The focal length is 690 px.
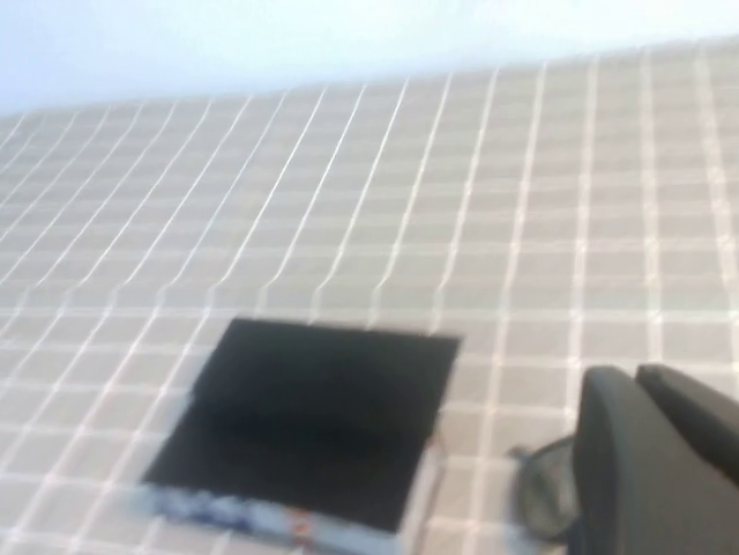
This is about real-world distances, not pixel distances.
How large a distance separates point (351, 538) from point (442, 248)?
0.888 feet

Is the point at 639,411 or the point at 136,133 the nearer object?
the point at 639,411

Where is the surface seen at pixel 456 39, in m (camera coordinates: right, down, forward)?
(0.105, -0.267, 0.759)

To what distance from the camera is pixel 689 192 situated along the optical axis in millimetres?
556

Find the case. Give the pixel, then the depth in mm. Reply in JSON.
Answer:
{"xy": [311, 416], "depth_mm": 426}

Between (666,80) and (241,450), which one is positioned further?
(666,80)

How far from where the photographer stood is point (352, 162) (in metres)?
0.705

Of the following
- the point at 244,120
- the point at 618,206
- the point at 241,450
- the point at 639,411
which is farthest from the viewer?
the point at 244,120

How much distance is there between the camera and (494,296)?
52.3 cm

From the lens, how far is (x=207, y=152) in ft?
2.627

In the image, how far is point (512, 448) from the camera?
16.77 inches

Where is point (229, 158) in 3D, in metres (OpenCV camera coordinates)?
(-0.146, -0.141, 0.777)

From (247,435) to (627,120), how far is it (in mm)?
452

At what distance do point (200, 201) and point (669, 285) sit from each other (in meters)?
0.457

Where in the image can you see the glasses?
(540, 491)

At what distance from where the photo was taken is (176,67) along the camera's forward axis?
86.7cm

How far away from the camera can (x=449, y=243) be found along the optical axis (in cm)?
58.1

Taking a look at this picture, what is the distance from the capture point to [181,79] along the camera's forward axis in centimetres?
87.8

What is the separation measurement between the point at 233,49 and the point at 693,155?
52.1 centimetres
